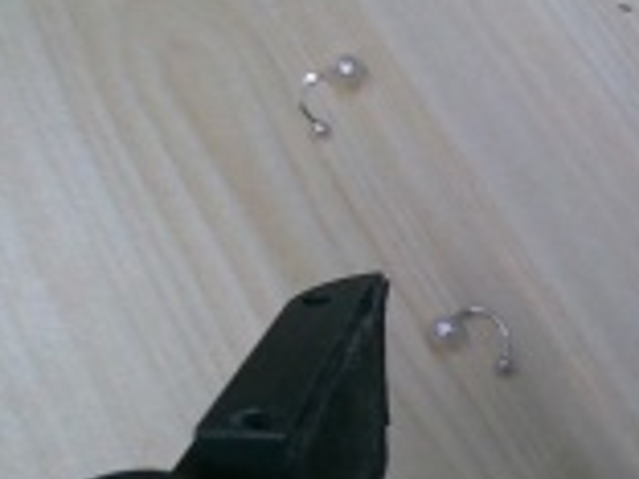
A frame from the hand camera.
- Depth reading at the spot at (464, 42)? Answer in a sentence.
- The photo places the spot at (464, 42) at a depth of 17 centimetres.
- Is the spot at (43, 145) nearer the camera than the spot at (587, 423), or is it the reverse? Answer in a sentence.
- For the spot at (43, 145) versus the spot at (587, 423), closer to the camera is the spot at (587, 423).
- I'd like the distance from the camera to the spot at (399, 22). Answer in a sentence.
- The camera is separated from the spot at (399, 22) by 18 centimetres.
